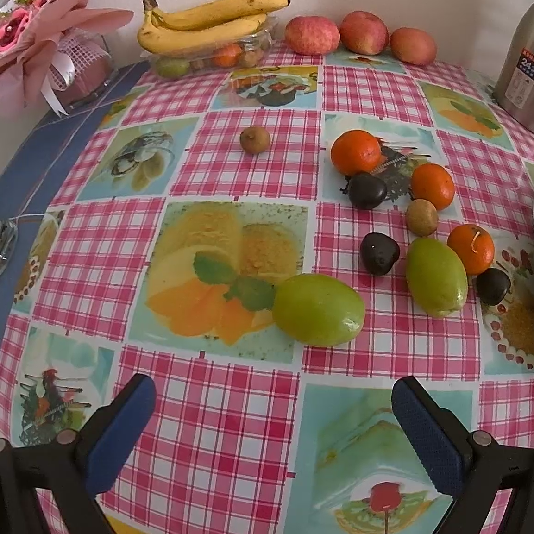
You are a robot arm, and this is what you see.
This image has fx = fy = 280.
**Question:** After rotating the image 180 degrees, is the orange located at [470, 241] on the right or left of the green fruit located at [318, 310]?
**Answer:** left

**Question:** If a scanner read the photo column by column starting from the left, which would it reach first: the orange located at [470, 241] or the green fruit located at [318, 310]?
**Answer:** the green fruit

